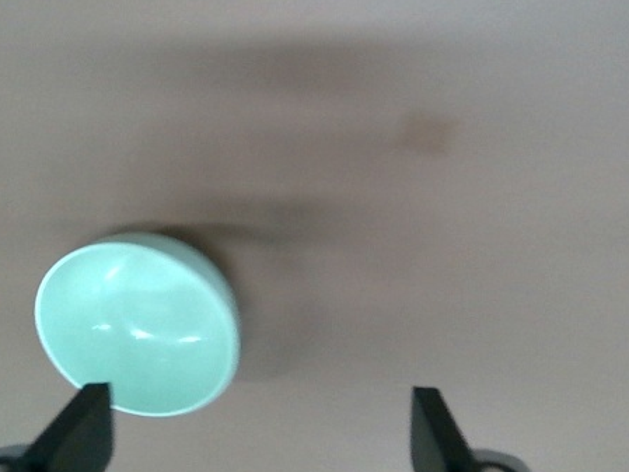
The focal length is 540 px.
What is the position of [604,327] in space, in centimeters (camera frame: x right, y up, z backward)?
(19.6, -6.1, -37.3)

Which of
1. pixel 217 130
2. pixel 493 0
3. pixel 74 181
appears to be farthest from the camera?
pixel 74 181

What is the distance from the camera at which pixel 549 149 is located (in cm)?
32.4

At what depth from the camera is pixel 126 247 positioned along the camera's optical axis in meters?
0.34

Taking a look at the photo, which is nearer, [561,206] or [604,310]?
[561,206]

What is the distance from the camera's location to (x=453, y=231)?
1.161 feet

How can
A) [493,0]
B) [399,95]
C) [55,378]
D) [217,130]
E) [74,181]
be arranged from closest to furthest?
[493,0] < [399,95] < [217,130] < [74,181] < [55,378]

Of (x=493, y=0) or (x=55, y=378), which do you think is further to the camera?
(x=55, y=378)

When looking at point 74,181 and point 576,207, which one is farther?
point 74,181

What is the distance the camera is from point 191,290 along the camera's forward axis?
0.37 meters

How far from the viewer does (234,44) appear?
31.5cm

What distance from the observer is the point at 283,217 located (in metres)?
0.36

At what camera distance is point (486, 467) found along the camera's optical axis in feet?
0.37

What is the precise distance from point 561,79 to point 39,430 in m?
0.49

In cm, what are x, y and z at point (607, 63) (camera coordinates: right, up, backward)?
(16.3, 9.6, -29.9)

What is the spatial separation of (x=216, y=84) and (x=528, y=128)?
190 millimetres

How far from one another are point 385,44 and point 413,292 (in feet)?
0.55

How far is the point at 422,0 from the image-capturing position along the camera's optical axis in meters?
0.29

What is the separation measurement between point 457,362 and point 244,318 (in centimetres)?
15.7

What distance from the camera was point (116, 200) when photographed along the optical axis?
370 mm

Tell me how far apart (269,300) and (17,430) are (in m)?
0.28

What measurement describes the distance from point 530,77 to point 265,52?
154 millimetres

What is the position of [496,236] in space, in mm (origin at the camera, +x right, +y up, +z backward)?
(117, 0, -352)
